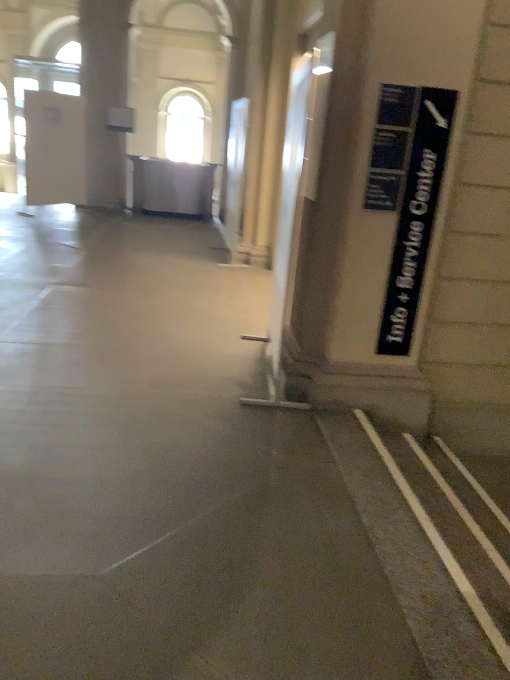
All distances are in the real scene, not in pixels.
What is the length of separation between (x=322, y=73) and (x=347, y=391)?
1.82 m

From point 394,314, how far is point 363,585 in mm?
1761

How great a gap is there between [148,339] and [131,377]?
0.73m

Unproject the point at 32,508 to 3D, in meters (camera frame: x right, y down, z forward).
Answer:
(-0.90, 0.68, 2.41)

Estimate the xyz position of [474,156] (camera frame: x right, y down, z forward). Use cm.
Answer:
(127, -106, 341)

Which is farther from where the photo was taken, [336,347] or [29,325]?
[29,325]

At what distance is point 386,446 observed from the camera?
343 cm

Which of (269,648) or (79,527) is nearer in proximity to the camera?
(269,648)

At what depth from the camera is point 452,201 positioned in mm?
3474

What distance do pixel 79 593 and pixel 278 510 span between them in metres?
0.88

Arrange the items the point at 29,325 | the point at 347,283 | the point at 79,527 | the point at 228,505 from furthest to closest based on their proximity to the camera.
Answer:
the point at 29,325 > the point at 347,283 > the point at 228,505 > the point at 79,527

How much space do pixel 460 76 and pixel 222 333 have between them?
2496 millimetres

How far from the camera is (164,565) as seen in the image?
214 centimetres

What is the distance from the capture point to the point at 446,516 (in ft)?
9.40

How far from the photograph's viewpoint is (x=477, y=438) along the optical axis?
4.04 metres

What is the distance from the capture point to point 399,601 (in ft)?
6.79

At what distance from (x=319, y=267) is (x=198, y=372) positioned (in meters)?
1.06

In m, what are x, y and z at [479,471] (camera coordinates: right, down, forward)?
(1.47, 0.86, 3.86)

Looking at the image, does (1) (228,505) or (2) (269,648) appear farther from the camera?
(1) (228,505)

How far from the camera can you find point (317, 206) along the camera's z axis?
138 inches

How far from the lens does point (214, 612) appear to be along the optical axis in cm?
195

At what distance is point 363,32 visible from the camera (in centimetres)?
304

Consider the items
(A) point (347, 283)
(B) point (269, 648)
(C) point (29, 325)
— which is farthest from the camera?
(C) point (29, 325)
